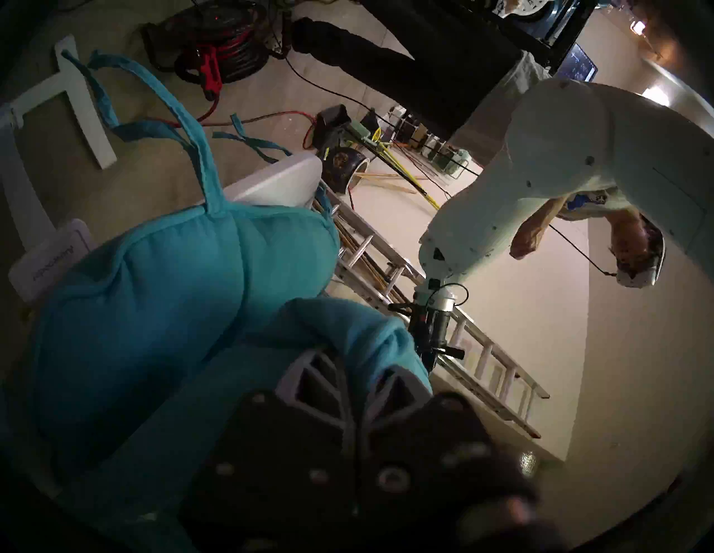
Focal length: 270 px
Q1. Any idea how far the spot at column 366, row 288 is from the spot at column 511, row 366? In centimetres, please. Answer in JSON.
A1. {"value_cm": 136.2}

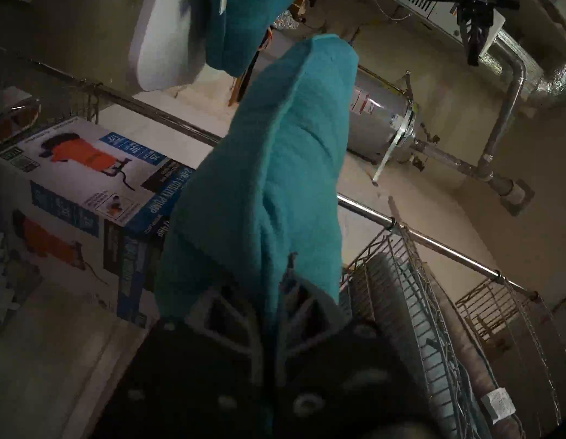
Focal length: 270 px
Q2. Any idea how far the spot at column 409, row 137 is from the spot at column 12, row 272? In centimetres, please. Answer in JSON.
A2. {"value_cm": 244.4}

